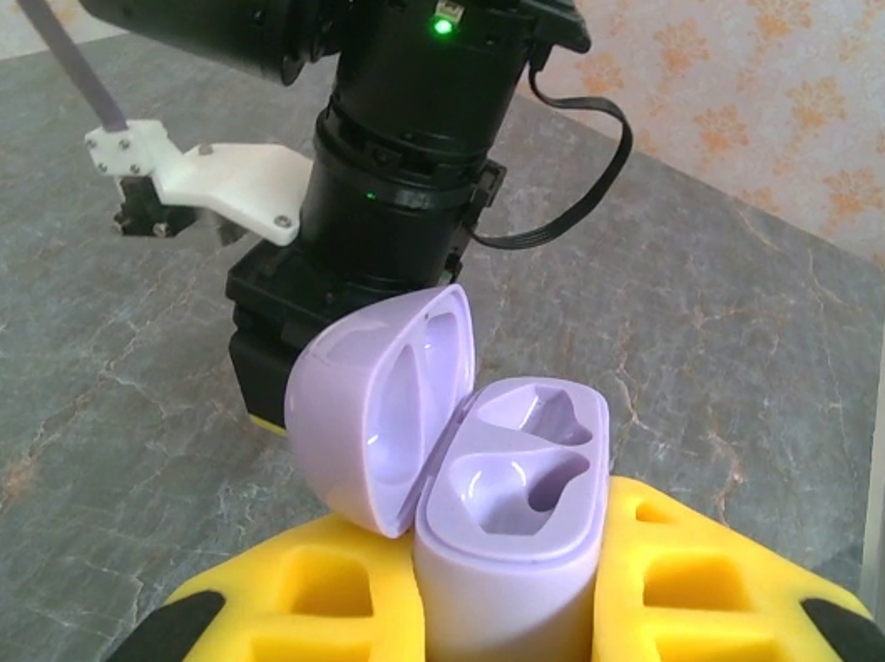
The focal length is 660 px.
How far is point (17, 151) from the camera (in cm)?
44.2
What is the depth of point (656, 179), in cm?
63.3
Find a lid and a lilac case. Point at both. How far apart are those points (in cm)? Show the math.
Lid: pixel (377, 390), depth ≈ 6.9 cm
Lilac case: pixel (496, 470), depth ≈ 7.8 cm
Difference across the image ≈ 1.7 cm
Depth difference = 7.8 − 6.9 = 0.9 cm
Distance = √(difference across the image² + depth difference²) = √(1.7² + 0.9²) = 1.9 cm
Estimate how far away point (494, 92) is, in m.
0.199
